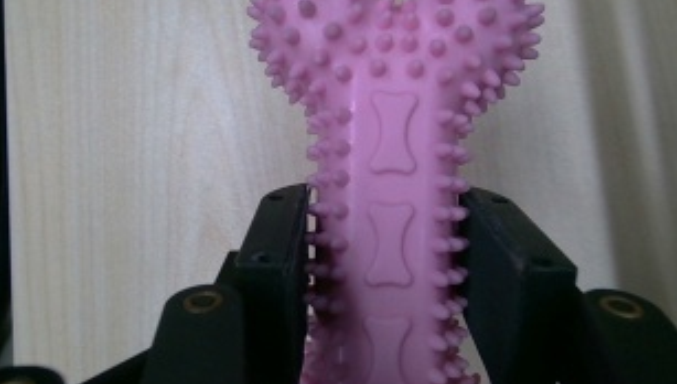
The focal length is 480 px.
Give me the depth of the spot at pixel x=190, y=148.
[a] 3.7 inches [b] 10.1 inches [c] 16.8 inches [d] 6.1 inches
d
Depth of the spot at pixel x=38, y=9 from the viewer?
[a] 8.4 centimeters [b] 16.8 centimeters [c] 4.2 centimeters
b
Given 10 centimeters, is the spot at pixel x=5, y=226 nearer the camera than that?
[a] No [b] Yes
a
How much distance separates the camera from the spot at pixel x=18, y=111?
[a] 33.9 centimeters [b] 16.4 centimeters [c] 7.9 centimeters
b
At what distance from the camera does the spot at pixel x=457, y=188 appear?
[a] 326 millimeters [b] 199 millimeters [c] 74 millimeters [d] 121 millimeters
c
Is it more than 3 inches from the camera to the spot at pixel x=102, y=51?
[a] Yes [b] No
a
